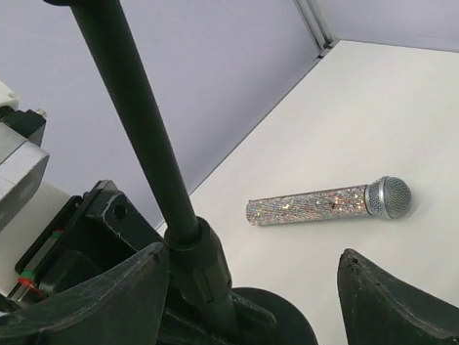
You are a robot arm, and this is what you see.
If the arm reached for the image centre instead of the silver glitter microphone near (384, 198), which way would it be off from the silver glitter microphone, right or left?
left
Would the NumPy slice img[:, :img.shape[1] // 2] include the silver glitter microphone?
no
